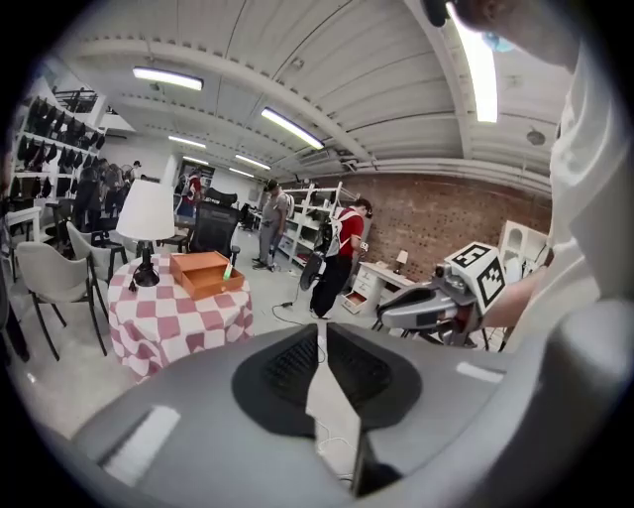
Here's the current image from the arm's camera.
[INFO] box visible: Yes.
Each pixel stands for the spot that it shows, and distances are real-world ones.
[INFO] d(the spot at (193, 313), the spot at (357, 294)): 2.29 meters.
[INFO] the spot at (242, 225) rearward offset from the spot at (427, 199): 3.33 meters.
